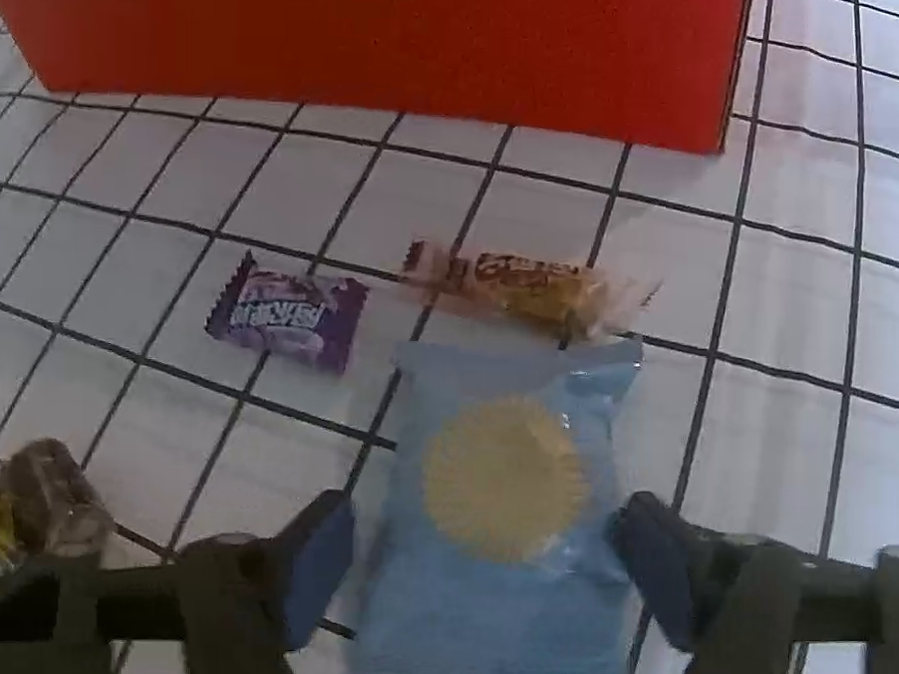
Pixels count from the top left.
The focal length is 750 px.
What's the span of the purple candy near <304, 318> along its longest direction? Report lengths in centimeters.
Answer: 4 cm
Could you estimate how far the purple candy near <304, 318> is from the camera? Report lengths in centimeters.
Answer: 19 cm
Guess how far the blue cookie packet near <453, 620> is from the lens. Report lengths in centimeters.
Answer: 14 cm
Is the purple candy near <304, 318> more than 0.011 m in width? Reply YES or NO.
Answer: YES
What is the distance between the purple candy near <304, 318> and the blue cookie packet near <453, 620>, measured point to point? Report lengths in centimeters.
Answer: 9 cm
